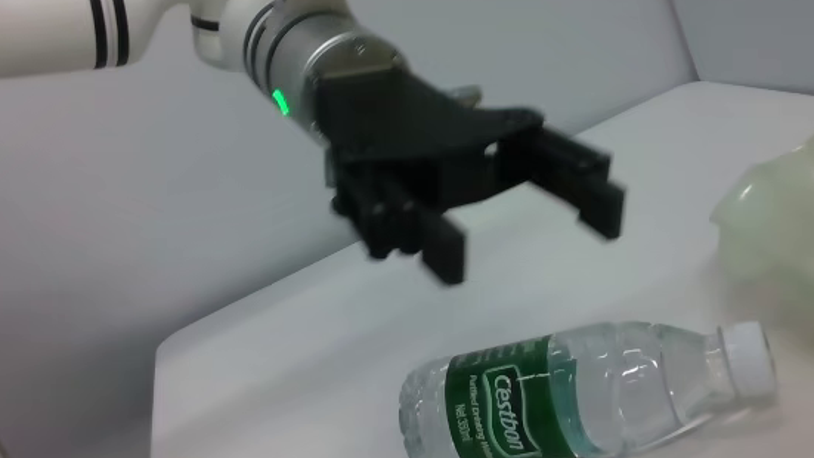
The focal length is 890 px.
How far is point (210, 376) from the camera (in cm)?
71.3
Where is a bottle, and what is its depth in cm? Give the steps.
Location: (582, 396)
Edge pixels: (402, 431), (772, 357)
Size in the image = √((772 − 402)² + (431 − 357)²) = 377 px
Actual size ≈ 17.9 cm
Depth = focal length × actual size ÷ size in the image = 890 × 17.9 ÷ 377 = 42.3 cm
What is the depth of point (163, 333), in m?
0.860
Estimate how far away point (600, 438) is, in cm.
41.6
